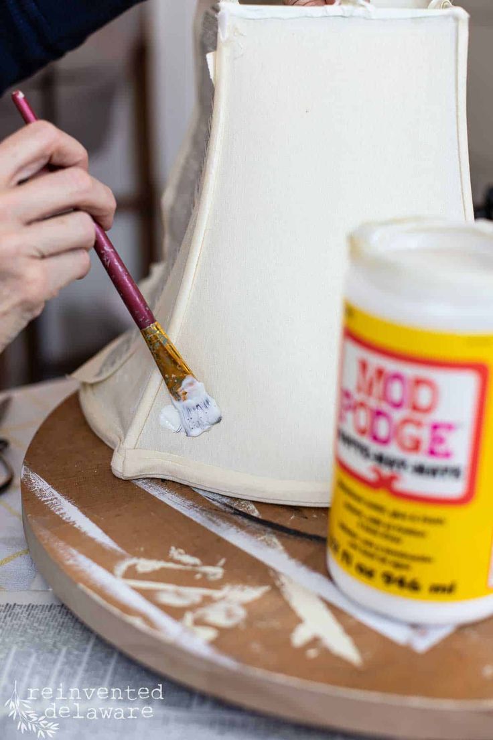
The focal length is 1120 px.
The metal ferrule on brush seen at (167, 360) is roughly 1.2 cm across.
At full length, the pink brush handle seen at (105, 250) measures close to 13.2 cm.
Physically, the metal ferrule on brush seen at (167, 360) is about 4.0 cm in length.
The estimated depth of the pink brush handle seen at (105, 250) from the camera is 53.9 cm.
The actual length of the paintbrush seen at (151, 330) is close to 18.8 cm.
